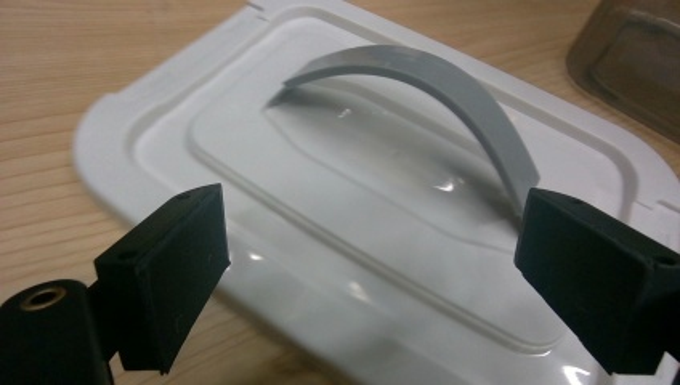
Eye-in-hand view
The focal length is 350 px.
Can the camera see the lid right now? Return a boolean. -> true
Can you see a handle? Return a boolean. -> true
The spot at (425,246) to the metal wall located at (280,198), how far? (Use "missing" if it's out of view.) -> missing
